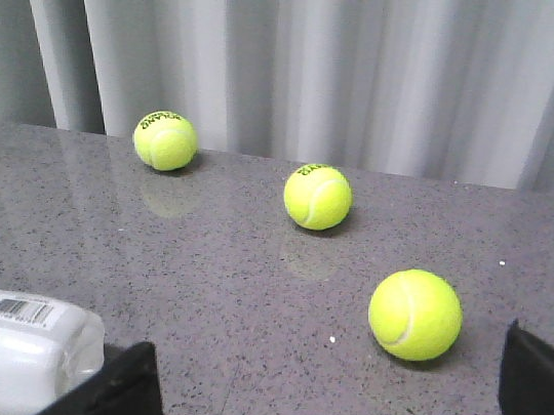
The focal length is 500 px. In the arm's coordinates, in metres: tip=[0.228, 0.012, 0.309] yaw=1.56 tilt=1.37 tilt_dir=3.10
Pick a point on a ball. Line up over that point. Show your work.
Ball: at (413, 313)
Spot straight below the gripper: below the picture
Gap right in the picture ≈ 0.074 m
Gap up in the picture ≈ 0.184 m
Picture right, in the arm's axes = (cos(yaw), sin(yaw)) = (cos(1.56), sin(1.56)) = (0.011, 1.000)
Picture up, in the arm's axes = (-sin(yaw), cos(yaw)) = (-1.000, 0.011)
Move = gap right * picture right + gap up * picture up = 0.074 * (0.011, 1.000) + 0.184 * (-1.000, 0.011) = (-0.183, 0.076) m
Target = tip + move = (0.228, 0.012) + (-0.183, 0.076) = (0.045, 0.088) m
Length of the move = sqrt((-0.183)^2 + 0.076^2) = 0.198 m
Lined up before the move (within 0.02 m)? 0.198 >= 0.02, so no
